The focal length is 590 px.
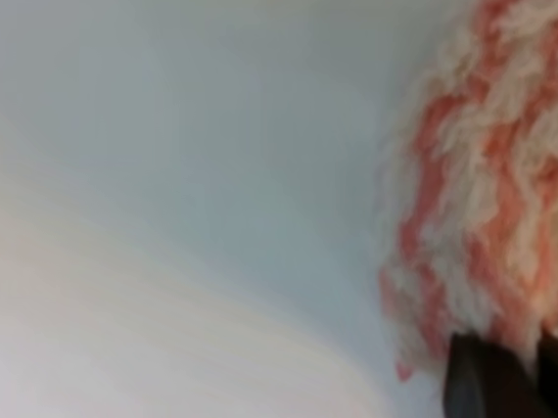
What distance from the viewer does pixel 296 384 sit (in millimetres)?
251

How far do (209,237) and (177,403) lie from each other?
0.085 meters

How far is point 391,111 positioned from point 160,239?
0.100m

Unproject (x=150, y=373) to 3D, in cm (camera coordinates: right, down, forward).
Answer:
(-5.6, 7.1, 25.6)

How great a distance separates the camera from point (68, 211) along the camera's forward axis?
0.751ft

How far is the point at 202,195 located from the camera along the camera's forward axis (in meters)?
0.221

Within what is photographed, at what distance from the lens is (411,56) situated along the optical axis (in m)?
0.193

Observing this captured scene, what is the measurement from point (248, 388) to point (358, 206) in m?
0.096

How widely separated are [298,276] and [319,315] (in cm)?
1.9

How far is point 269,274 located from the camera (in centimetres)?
23.2

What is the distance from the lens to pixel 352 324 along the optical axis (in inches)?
9.32

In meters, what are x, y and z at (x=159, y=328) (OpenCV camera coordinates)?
(-0.050, 0.050, 0.246)

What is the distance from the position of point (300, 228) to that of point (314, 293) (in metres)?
0.028

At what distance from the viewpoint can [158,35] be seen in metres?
0.200

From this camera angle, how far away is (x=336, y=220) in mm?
220

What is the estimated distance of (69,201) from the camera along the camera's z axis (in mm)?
227

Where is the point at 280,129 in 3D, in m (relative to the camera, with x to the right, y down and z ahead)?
(0.000, -0.028, 0.209)

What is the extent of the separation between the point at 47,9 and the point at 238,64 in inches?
2.62
